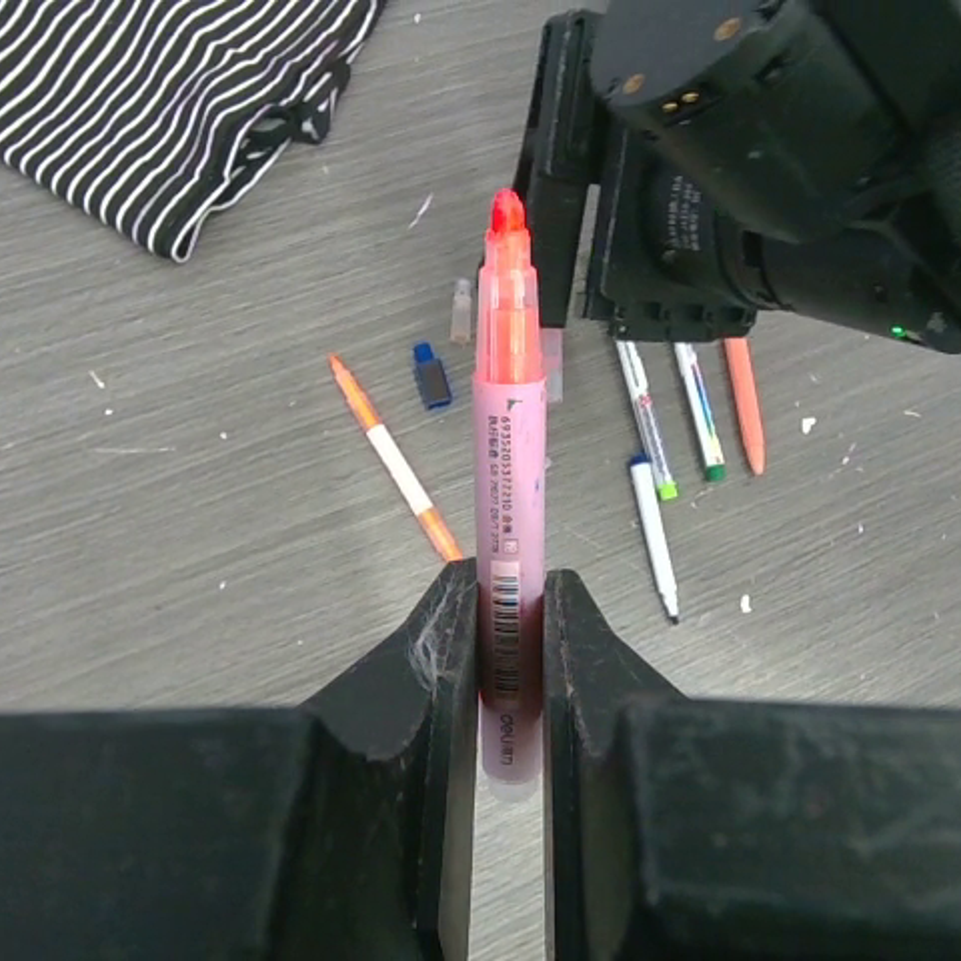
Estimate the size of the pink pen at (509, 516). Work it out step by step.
Physical size ≈ 9.4 cm
Edges: (509, 191), (509, 783)
Size in the image = 783 - 191 = 592 px
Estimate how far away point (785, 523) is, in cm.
41.6
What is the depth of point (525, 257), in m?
0.107
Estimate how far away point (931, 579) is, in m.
0.422
